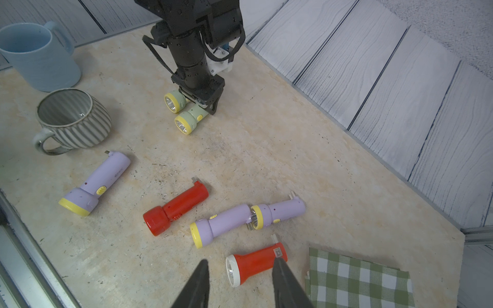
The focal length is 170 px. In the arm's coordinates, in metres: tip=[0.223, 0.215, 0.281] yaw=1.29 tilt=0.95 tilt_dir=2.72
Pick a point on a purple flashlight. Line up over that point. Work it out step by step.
Purple flashlight: pixel (262, 215)
Where the gripper would land: (216, 259)
Offset right in the picture ≈ 0.082 m
Offset up in the picture ≈ 0.074 m
Picture right, in the arm's axes = (cos(yaw), sin(yaw)) = (cos(1.29), sin(1.29)) = (0.277, 0.961)
Picture up, in the arm's axes = (-sin(yaw), cos(yaw)) = (-0.961, 0.277)
Move = offset right × picture right + offset up × picture up = 0.082 × (0.277, 0.961) + 0.074 × (-0.961, 0.277) = (-0.048, 0.099) m
Target = tip + move = (0.223, 0.215) + (-0.048, 0.099) = (0.175, 0.314) m
Length of the move = √((-0.048)² + 0.099²) = 0.110 m
Lined up to begin with (within 0.02 m)? 0.110 ≥ 0.02, so no
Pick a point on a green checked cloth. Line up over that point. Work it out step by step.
Green checked cloth: pixel (346, 281)
Where the gripper would land: (216, 259)
Offset right in the picture ≈ 0.259 m
Offset up in the picture ≈ -0.033 m
Picture right, in the arm's axes = (cos(yaw), sin(yaw)) = (cos(1.29), sin(1.29)) = (0.277, 0.961)
Picture up, in the arm's axes = (-sin(yaw), cos(yaw)) = (-0.961, 0.277)
Move = offset right × picture right + offset up × picture up = 0.259 × (0.277, 0.961) + (-0.033) × (-0.961, 0.277) = (0.103, 0.240) m
Target = tip + move = (0.223, 0.215) + (0.103, 0.240) = (0.326, 0.455) m
Length of the move = √(0.103² + 0.240²) = 0.261 m
Lined up to begin with (within 0.02 m)? 0.261 ≥ 0.02, so no
